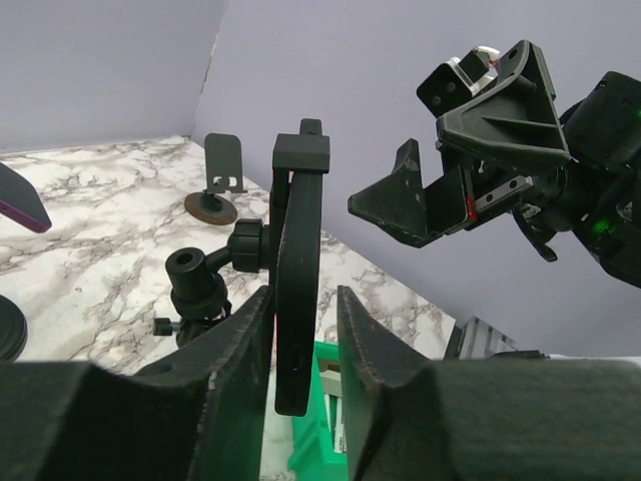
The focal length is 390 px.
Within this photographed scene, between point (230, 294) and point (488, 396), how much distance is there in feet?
1.77

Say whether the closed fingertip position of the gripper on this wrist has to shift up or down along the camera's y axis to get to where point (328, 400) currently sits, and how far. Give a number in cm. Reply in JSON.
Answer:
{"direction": "down", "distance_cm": 16.2}

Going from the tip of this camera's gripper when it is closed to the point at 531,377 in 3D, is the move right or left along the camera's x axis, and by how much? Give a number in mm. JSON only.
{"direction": "right", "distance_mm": 24}

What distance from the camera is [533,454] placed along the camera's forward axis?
0.096 feet

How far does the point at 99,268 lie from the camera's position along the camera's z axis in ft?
1.59

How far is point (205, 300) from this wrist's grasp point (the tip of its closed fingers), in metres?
0.07

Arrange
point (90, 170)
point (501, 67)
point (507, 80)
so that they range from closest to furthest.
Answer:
point (507, 80)
point (501, 67)
point (90, 170)

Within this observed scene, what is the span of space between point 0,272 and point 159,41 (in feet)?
1.63

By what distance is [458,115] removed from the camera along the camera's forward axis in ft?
0.71

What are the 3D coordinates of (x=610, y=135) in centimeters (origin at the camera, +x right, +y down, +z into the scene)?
(21.3, -8.1, 28.8)

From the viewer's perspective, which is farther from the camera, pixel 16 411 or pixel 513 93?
pixel 513 93

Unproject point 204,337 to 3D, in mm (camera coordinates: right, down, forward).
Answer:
(-29, 22, 95)

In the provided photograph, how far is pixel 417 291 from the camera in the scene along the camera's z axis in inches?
31.80

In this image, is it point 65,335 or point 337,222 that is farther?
point 337,222

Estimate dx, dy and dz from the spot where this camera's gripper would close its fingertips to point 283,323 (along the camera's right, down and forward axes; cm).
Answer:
(-0.6, 0.5, -2.8)

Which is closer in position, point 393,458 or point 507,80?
point 393,458

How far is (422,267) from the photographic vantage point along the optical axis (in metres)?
0.79

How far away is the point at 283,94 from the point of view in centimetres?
79.7

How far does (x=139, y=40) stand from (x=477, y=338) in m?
0.81

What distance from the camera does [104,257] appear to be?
504 mm

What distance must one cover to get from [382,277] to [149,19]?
0.62 meters

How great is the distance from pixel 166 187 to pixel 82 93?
0.655 feet

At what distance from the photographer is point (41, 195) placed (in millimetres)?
544

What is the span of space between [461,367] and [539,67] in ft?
0.94

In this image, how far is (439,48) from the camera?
648 millimetres

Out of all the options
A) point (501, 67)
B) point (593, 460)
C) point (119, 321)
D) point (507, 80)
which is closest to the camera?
point (593, 460)

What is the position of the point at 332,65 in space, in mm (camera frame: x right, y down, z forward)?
(15, -338, 736)
